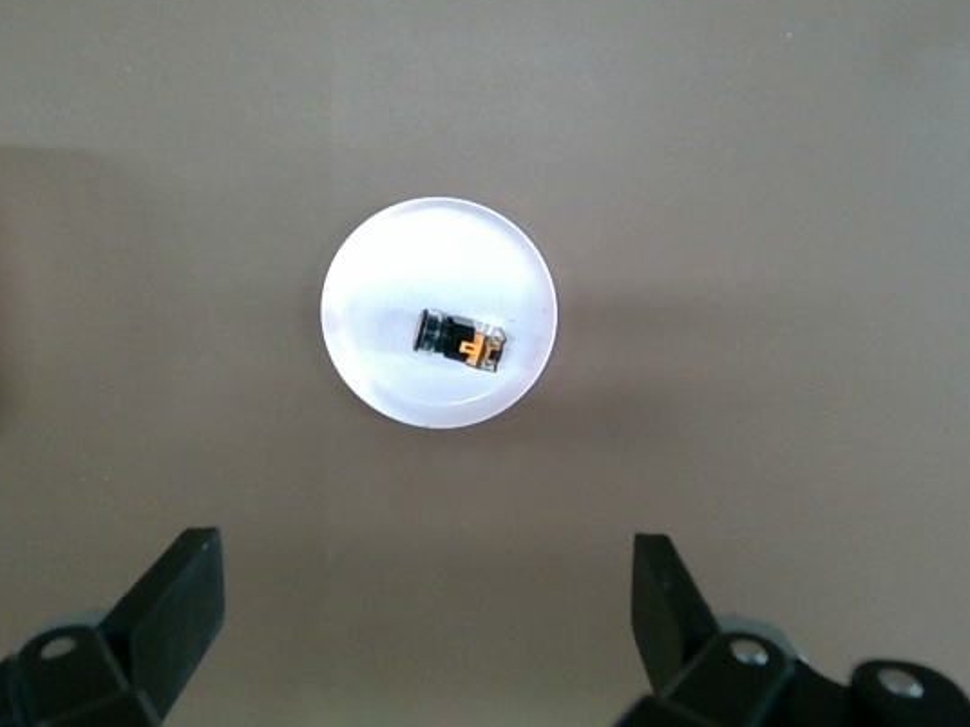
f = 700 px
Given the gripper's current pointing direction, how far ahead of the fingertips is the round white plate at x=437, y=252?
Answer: Around 15.7 inches.
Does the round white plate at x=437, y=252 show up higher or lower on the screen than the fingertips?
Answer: Higher.
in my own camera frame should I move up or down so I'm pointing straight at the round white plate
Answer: Up.
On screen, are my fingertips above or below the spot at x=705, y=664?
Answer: Above.
